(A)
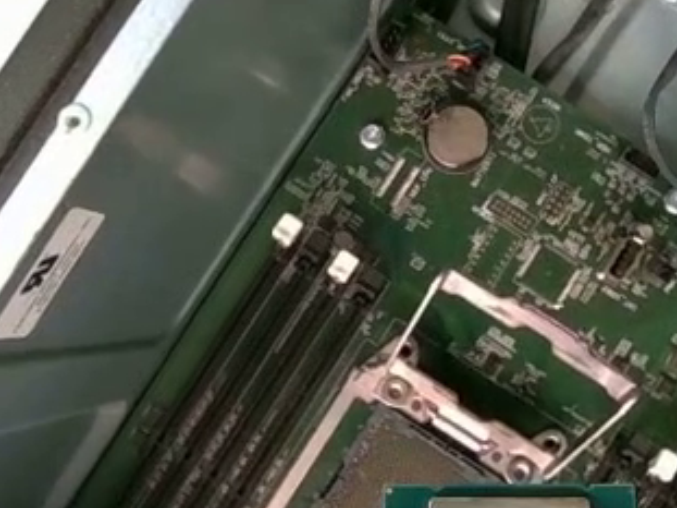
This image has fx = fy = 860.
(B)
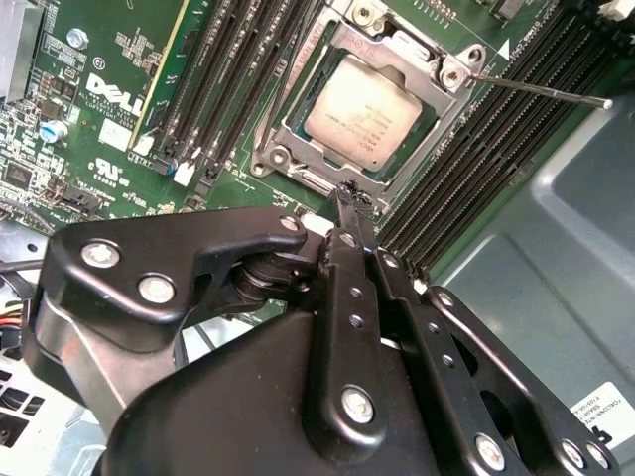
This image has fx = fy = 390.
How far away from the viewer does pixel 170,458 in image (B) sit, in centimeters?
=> Approximately 4.9 centimeters.
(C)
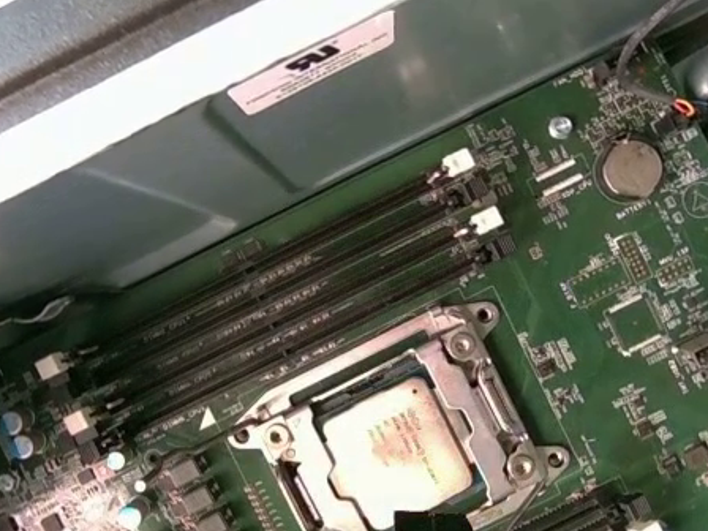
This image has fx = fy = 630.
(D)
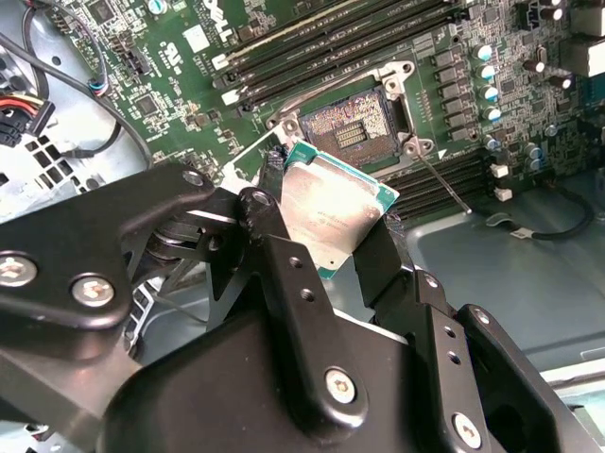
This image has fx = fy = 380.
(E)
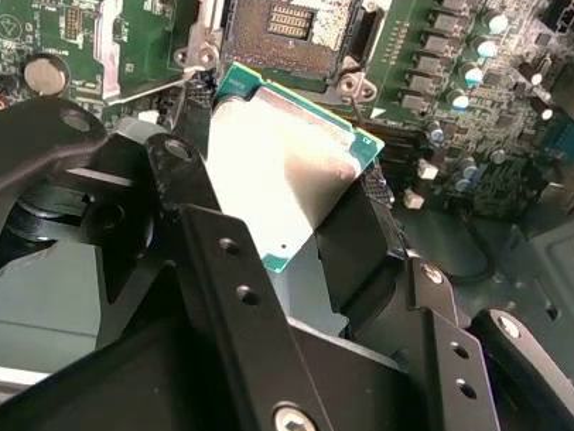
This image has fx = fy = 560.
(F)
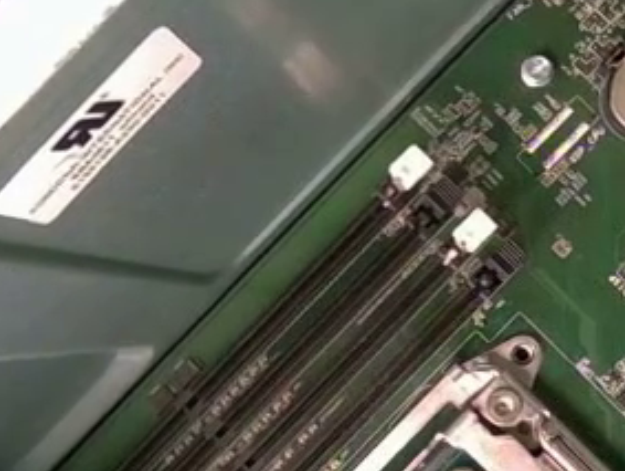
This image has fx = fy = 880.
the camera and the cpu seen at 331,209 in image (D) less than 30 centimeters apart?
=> yes
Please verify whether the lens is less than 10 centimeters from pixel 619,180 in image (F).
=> no
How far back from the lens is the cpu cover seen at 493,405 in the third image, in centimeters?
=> I'd estimate 20.7 centimeters.
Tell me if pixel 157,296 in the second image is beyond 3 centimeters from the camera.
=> yes
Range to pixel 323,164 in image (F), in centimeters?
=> Roughly 21.3 centimeters.
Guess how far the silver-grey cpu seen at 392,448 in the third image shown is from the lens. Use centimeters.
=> 20.8 centimeters.
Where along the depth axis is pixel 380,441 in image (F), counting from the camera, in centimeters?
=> Maybe 21.2 centimeters.
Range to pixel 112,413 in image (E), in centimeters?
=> The camera is 6.4 centimeters from pixel 112,413 in image (E).
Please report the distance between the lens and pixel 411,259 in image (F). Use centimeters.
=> It's 21.2 centimeters away.
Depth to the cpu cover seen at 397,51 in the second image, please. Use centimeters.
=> 15.8 centimeters.
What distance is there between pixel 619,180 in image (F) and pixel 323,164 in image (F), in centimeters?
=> Roughly 7.3 centimeters in a straight line.
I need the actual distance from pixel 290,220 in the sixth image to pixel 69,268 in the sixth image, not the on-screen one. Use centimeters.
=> About 8.3 centimeters.
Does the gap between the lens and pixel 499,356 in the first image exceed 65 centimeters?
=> no
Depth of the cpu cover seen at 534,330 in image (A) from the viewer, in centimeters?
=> 27.2 centimeters.
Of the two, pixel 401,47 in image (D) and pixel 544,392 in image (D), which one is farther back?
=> Pixel 401,47 in image (D), I'd say.
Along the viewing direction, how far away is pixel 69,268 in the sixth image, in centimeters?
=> Roughly 14.3 centimeters.
